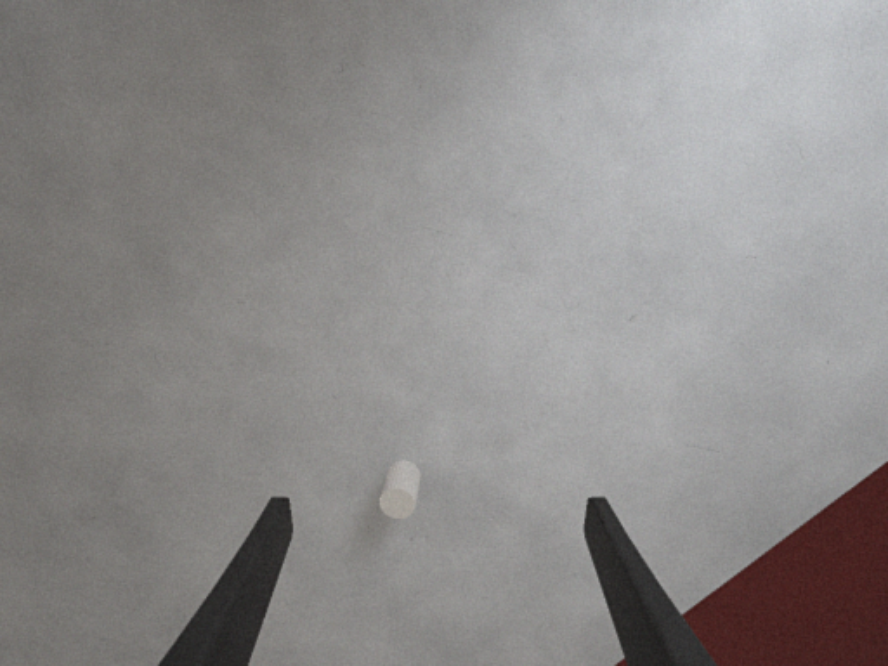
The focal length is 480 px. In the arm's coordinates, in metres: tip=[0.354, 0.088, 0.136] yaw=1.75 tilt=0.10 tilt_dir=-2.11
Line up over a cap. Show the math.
Cap: at (399, 489)
Going straight down, the gripper lands at: (458, 349)
Offset right in the image: about -0.029 m
Offset up in the image: about -0.070 m
Image right, in the arm's axes = (cos(yaw), sin(yaw)) = (cos(1.75), sin(1.75)) = (-0.178, 0.984)
Image up, in the arm's axes = (-sin(yaw), cos(yaw)) = (-0.984, -0.178)
Move = offset right * image right + offset up * image up = -0.029 * (-0.178, 0.984) + (-0.070) * (-0.984, -0.178) = (0.074, -0.016) m
Target = tip + move = (0.354, 0.088) + (0.074, -0.016) = (0.428, 0.072) m
Length of the move = sqrt(0.074^2 + (-0.016)^2) = 0.076 m
Lined up to begin with (within 0.02 m)? 0.076 >= 0.02, so no
